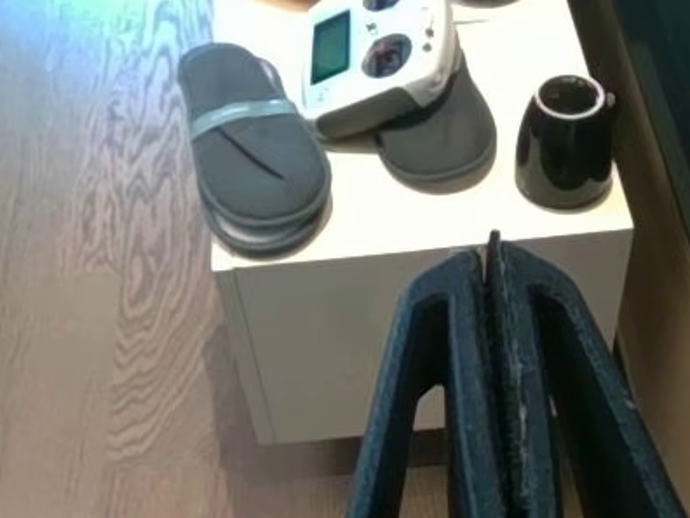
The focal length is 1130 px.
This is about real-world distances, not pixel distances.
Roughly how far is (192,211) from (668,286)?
75.7 cm

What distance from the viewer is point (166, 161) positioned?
5.526 feet

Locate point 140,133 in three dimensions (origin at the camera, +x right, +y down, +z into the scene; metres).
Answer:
(-0.314, -0.189, 1.720)

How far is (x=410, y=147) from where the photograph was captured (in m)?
1.043

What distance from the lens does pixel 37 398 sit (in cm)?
140.9

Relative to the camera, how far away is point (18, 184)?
166.2cm

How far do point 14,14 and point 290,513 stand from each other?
1.079 meters

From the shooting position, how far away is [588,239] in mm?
999

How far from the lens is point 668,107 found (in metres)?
1.071

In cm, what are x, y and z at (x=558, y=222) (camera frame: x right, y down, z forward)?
(18.9, -3.3, 99.9)

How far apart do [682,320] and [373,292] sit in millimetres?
296

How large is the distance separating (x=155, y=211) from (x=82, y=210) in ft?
0.348

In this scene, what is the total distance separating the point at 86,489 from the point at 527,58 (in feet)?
2.318

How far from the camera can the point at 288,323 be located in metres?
1.056

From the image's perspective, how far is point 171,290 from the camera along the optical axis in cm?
151.1

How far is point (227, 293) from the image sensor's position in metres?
1.019

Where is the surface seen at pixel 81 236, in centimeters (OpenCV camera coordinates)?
(-37.3, -3.1, 158.5)

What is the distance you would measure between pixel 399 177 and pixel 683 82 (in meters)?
0.271
